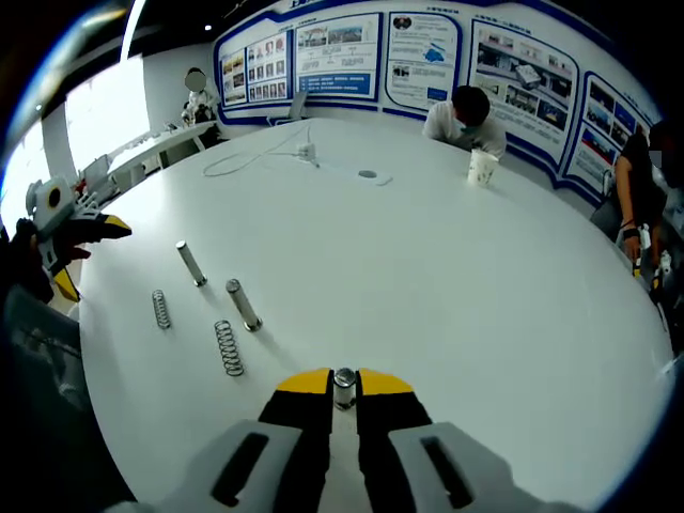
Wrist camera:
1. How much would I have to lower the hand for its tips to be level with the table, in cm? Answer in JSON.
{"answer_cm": 4.6}
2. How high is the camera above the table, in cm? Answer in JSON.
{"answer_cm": 17.8}
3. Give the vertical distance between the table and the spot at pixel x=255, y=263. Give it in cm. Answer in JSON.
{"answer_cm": 0.0}
